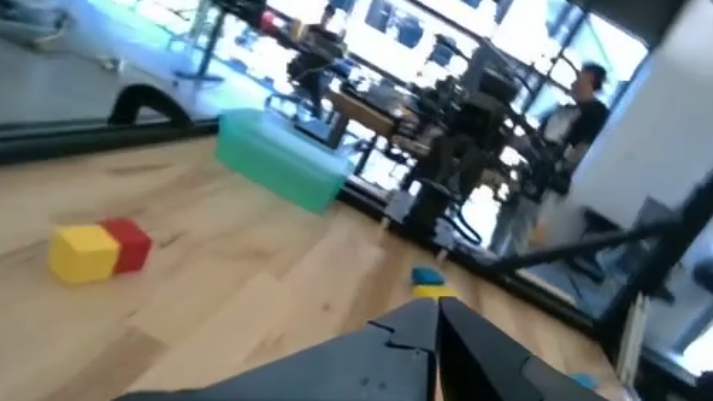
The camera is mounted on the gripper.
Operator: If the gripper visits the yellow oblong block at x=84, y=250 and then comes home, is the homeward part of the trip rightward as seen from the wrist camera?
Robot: yes
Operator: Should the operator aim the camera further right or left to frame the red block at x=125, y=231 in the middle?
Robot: left
